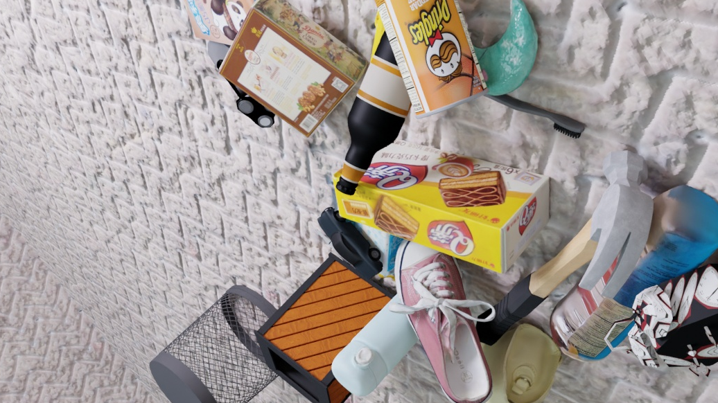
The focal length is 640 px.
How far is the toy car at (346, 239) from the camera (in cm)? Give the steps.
Edges: (321, 214), (379, 272)
True size across the line of sight ≈ 11.1 cm
Apparent size = √((379 - 321)² + (272 - 214)²) = 82 px
Depth = focal length · true size / apparent size = 640 · 11.1 / 82 = 86.6 cm
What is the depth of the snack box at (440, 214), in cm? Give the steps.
Edges: (333, 175), (540, 229)
True size across the line of sight ≈ 24.6 cm
Apparent size = √((540 - 333)² + (229 - 175)²) = 214 px
Depth = focal length · true size / apparent size = 640 · 24.6 / 214 = 73.6 cm
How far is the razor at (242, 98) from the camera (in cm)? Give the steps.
Edges: (209, 41), (267, 127)
True size across the line of sight ≈ 14.7 cm
Apparent size = √((267 - 209)² + (127 - 41)²) = 104 px
Depth = focal length · true size / apparent size = 640 · 14.7 / 104 = 90.5 cm
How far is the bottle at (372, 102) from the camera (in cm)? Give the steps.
Edges: (390, 45), (336, 188)
True size across the line of sight ≈ 16.7 cm
Apparent size = √((390 - 336)² + (188 - 45)²) = 153 px
Depth = focal length · true size / apparent size = 640 · 16.7 / 153 = 69.9 cm
